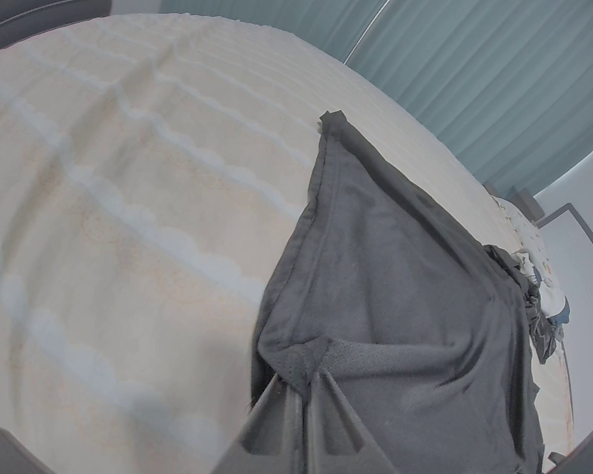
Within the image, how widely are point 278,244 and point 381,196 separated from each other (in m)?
0.150

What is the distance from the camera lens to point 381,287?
155 mm

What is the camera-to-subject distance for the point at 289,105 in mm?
281

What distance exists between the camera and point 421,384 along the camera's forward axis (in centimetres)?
12.5

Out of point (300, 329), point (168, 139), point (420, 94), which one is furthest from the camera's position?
point (420, 94)

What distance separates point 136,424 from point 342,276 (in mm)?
138

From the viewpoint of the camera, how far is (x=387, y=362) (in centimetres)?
11.6

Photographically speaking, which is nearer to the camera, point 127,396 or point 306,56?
point 127,396

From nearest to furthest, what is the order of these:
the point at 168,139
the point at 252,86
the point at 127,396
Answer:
the point at 127,396, the point at 168,139, the point at 252,86

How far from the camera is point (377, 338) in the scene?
0.128 metres

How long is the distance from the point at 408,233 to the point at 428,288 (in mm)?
66

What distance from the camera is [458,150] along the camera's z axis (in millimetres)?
1272

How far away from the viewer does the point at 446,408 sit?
12.1cm

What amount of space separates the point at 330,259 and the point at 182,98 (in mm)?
211

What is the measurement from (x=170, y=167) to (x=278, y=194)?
83 mm

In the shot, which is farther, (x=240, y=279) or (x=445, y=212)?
(x=445, y=212)

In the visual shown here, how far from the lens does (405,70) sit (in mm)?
1100

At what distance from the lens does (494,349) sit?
0.192 meters

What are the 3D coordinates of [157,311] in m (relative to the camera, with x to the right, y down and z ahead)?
(-0.066, 0.034, 0.090)

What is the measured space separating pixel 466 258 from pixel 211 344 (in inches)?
13.03

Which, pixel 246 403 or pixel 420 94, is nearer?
pixel 246 403

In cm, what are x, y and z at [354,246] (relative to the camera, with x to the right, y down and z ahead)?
(4.3, 0.7, 16.0)

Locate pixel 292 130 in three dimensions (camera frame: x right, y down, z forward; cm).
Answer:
(-0.4, -12.4, 24.2)
